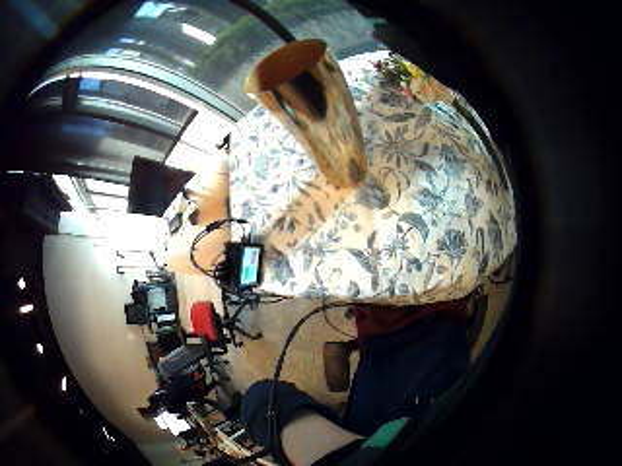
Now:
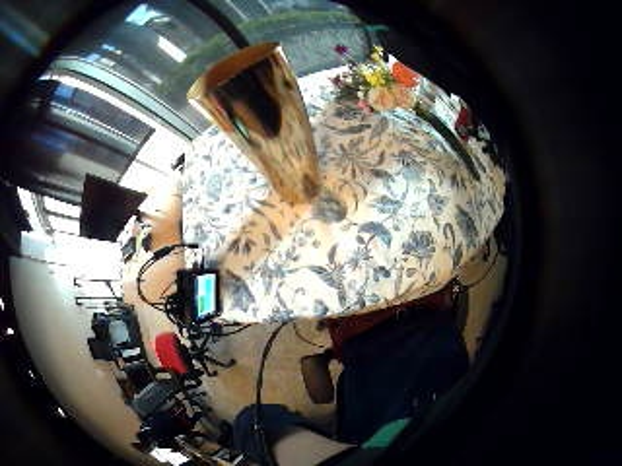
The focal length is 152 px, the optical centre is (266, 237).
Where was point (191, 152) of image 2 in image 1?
[237, 133]
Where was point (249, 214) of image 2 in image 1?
[295, 194]
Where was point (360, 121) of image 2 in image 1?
[405, 109]
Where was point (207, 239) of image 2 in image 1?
[253, 216]
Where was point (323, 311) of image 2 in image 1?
[355, 293]
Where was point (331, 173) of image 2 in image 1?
[376, 160]
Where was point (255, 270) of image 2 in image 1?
[297, 248]
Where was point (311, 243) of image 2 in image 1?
[353, 227]
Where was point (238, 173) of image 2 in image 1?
[285, 155]
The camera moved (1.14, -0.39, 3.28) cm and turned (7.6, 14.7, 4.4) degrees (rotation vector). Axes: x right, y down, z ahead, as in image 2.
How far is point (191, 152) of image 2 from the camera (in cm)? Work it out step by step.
Match in image 1: (237, 133)
Lens distortion: too large to triangulate
Depth by eye ≈ 60.5 cm
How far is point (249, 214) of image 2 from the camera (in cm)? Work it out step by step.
Match in image 1: (295, 194)
Lens distortion: small
Corrected for the turn = (295, 194) rotated by (-7.6, -14.7, -4.4) degrees = (253, 215)
Disparity in x = 253 - 249 = 4 px, too small to triangulate
Depth by eye ≈ 43.0 cm
